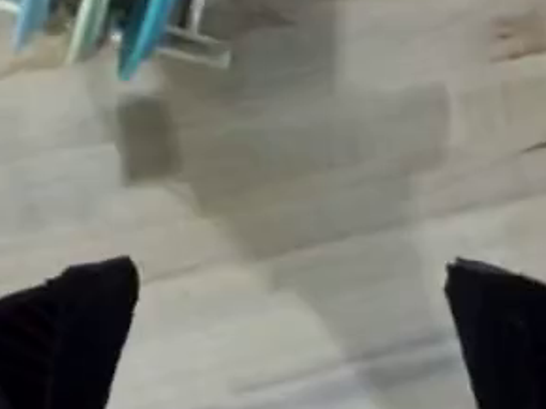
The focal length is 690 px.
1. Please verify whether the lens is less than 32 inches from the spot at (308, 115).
Yes.
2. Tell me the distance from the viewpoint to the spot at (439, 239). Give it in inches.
Roughly 17.5 inches.
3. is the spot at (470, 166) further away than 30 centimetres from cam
Yes.
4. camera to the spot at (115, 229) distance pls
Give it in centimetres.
Roughly 41.3 centimetres.
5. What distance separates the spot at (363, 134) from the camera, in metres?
Roughly 0.421 metres.
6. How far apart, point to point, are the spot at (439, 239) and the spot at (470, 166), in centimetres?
Roughly 5.1 centimetres.
